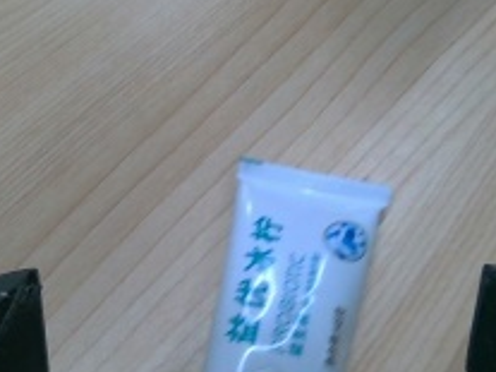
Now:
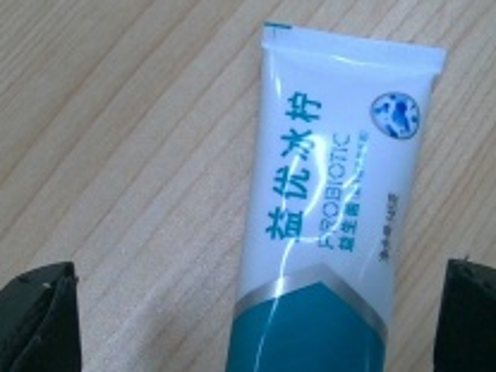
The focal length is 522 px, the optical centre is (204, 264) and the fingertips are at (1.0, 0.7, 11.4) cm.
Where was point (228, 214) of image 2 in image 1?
[201, 317]
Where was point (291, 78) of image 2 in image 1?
[259, 204]
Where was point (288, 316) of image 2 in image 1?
out of view
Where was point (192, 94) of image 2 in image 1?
[177, 212]
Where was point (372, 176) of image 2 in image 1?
[322, 292]
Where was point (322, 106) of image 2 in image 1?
[283, 229]
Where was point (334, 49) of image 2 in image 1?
[297, 182]
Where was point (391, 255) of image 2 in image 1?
[340, 362]
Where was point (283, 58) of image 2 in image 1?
[254, 188]
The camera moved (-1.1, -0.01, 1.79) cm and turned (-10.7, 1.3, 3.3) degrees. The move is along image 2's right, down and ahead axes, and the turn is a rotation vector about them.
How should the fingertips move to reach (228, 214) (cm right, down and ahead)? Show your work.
In image 1: (201, 317)
Lens distortion: small
With the camera's turn undone = (201, 317) rotated by (10.7, -1.3, -3.3) degrees = (189, 220)
Shift in x = 189 − 228 = -39 px
Pixels from centre = 189 − 204 = -15 px
Depth = (focal length × move right − pixels from centre × move ahead) / shift = (522 × (-1.1) − (-15) × 1.79) / (-39) = (-574.2 − (-26.85)) / (-39) = -547.35 / (-39) = 14.0 cm
Right of the camera = (x − centre x) × depth / focal length = (228 − 204) × 14.0 / 522 = 0.6 cm
Down from the camera = (y − centre y) × depth / focal length = (214 − 264) × 14.0 / 522 = -1.3 cm
From the fingertips = (right, down, depth) − fingertips = (0.6, -1.3, 14.0) − (1.0, 0.7, 11.4) = (-0.4, -2.0, 2.6) cm
Is that point where the fingertips would close? no
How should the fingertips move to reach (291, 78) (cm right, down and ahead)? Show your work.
In image 1: (259, 204)
Lens distortion: small
With the camera's turn undone = (259, 204) rotated by (10.7, -1.3, -3.3) degrees = (242, 99)
Shift in x = 242 − 291 = -49 px
Pixels from centre = 242 − 204 = 38 px
Depth = (focal length × move right − pixels from centre × move ahead) / shift = (522 × (-1.1) − 38 × 1.79) / (-49) = (-574.2 − 68.02) / (-49) = -642.22 / (-49) = 13.1 cm
Right of the camera = (x − centre x) × depth / focal length = (291 − 204) × 13.1 / 522 = 2.2 cm
Down from the camera = (y − centre y) × depth / focal length = (78 − 264) × 13.1 / 522 = -4.7 cm
From the fingertips = (right, down, depth) − fingertips = (2.2, -4.7, 13.1) − (1.0, 0.7, 11.4) = (1.2, -5.4, 1.7) cm
Is that point where the fingertips would close? no
